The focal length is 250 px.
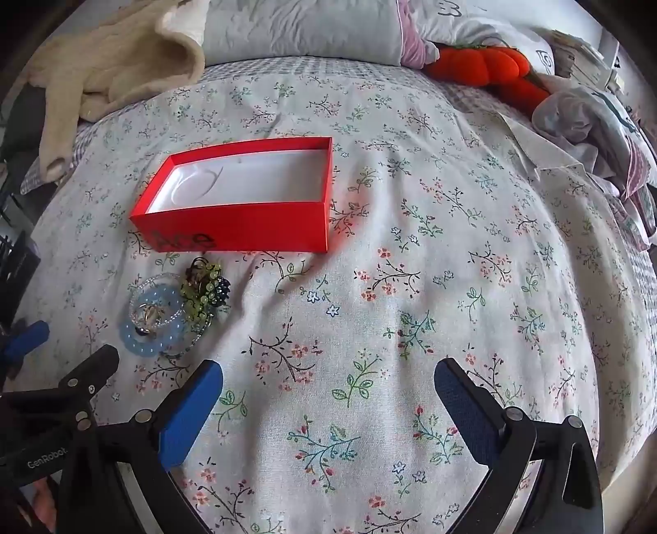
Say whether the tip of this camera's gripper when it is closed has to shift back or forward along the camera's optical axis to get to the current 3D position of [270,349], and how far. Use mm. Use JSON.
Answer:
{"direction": "forward", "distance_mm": 46}

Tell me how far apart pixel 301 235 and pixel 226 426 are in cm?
15.1

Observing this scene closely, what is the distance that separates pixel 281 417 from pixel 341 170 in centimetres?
25.1

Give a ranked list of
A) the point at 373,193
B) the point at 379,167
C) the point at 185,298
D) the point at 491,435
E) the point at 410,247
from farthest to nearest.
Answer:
the point at 379,167, the point at 373,193, the point at 410,247, the point at 185,298, the point at 491,435

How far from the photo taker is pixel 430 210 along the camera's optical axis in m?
0.246

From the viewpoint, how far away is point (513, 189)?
0.272 m

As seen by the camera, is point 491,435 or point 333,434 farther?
point 333,434

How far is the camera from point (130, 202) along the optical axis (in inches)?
9.55

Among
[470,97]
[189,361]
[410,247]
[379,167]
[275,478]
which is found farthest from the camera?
[470,97]

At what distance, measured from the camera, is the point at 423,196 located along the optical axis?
0.254m

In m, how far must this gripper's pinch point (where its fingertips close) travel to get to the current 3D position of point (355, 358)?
0.051

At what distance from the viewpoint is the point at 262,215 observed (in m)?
0.171

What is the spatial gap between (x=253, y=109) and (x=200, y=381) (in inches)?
16.90

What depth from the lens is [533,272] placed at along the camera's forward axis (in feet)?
0.699

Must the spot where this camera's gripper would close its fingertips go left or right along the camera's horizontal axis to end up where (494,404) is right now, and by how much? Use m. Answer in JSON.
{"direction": "right", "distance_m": 0.056}

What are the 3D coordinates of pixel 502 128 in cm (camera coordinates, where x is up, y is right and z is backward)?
(31.3, 33.6, -33.0)

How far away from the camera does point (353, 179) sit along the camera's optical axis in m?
0.257

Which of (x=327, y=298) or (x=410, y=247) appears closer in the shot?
(x=327, y=298)

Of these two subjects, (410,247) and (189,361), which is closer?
(189,361)

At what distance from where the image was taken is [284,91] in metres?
0.342

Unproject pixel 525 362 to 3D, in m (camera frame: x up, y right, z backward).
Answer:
(-0.066, 0.177, -0.171)

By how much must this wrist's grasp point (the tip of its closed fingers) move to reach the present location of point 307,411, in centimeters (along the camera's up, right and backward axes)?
(-4.3, -1.5, -2.2)

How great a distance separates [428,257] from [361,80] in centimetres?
38.4

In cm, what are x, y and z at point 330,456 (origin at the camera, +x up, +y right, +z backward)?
(-11.0, 0.1, -14.1)

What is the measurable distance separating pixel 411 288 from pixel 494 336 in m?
0.089

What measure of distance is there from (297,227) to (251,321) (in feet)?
0.256

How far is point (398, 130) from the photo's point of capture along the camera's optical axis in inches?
13.30
